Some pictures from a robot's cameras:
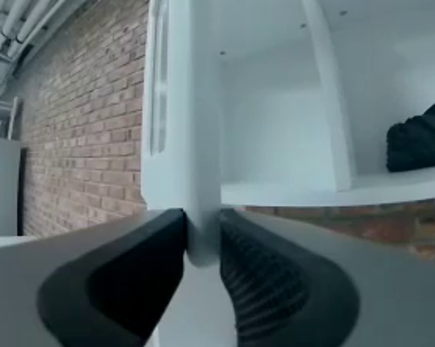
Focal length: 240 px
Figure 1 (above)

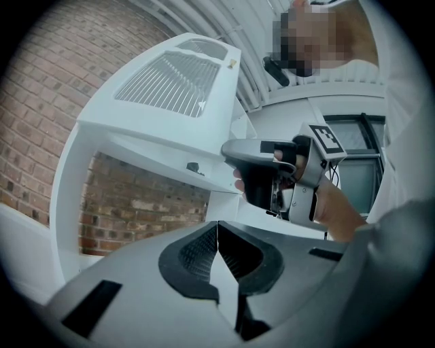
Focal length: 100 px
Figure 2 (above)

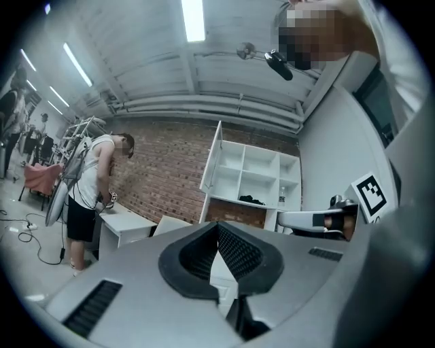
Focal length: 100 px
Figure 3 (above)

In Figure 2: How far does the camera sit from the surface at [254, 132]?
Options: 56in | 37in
37in

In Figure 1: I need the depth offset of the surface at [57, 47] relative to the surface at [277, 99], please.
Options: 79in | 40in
40in

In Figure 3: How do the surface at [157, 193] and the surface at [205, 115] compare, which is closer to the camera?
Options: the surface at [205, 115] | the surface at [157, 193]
the surface at [157, 193]

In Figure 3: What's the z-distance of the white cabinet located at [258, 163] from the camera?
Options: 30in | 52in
52in

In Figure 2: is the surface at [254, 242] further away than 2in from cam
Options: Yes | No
Yes

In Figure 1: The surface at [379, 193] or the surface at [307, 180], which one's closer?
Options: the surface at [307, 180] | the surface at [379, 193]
the surface at [379, 193]

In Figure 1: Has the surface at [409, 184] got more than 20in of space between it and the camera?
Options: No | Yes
No

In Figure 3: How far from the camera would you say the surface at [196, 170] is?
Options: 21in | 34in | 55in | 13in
55in

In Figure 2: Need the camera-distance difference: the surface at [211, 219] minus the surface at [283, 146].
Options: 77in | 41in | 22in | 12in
22in

